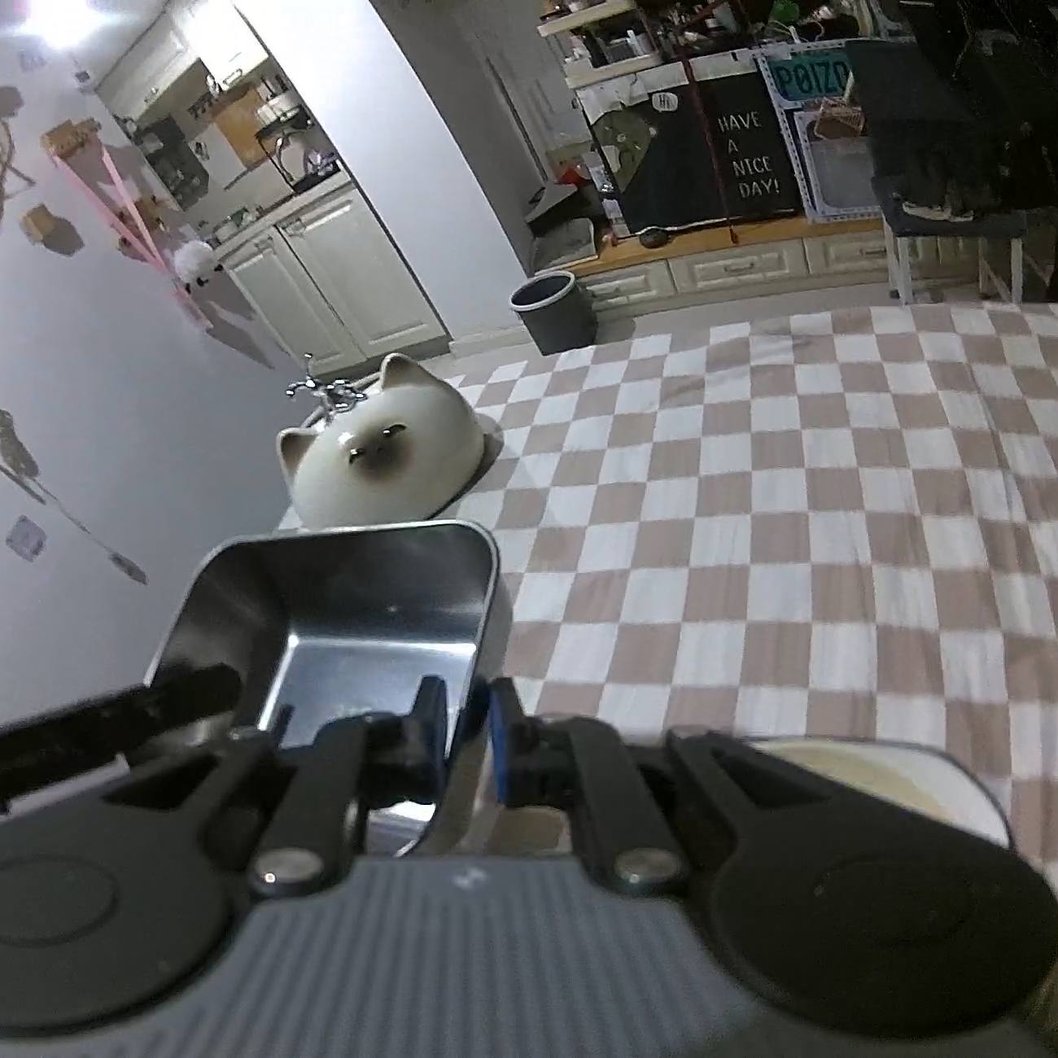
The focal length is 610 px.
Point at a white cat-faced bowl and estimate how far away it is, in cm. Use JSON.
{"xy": [394, 456], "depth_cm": 46.2}
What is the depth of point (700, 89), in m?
1.312
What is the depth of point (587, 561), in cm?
39.3
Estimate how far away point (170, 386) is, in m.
0.965
